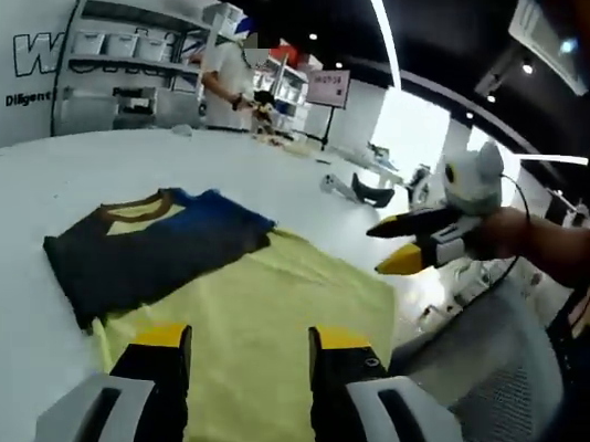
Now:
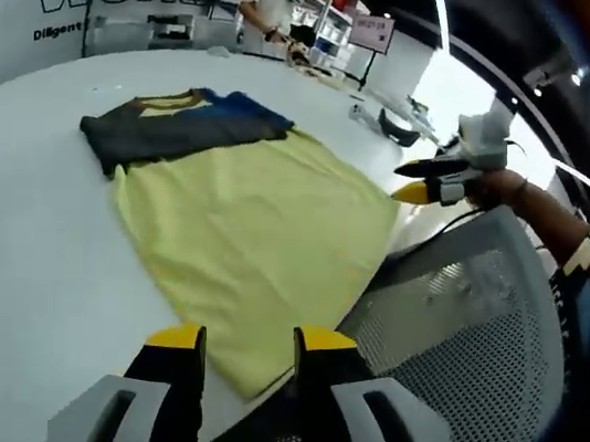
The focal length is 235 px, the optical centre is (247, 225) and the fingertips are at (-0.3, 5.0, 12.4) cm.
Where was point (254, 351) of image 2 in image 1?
out of view
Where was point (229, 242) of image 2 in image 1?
[236, 401]
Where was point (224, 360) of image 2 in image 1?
out of view
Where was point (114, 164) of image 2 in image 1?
[89, 317]
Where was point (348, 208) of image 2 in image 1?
[348, 319]
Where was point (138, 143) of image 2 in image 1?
[112, 282]
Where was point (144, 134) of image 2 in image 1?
[116, 266]
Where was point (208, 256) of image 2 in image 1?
[216, 420]
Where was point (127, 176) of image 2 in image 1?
[106, 332]
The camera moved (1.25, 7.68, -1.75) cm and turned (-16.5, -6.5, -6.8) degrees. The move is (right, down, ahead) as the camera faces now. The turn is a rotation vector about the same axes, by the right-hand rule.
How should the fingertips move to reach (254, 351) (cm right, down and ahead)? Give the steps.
In image 1: out of view, so can't triangulate
Depth by eye: about 14.4 cm
Right of the camera: about 0.5 cm
Down from the camera: about 8.7 cm
From the fingertips = (right, down, depth) - fingertips = (0.5, 8.7, 14.4) - (-0.3, 5.0, 12.4) = (0.8, 3.7, 2.0) cm
Between the fingers? no
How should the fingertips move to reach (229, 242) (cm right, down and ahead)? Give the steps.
In image 1: (236, 401)
Lens distortion: too large to triangulate
Depth by eye: about 20.0 cm
Right of the camera = (x - centre x) * depth / focal length = (229 - 247) * 20.0 / 235 = -1.5 cm
Down from the camera = (y - centre y) * depth / focal length = (242 - 225) * 20.0 / 235 = 1.4 cm
From the fingertips = (right, down, depth) - fingertips = (-1.5, 1.4, 20.0) - (-0.3, 5.0, 12.4) = (-1.2, -3.6, 7.6) cm
Between the fingers? no
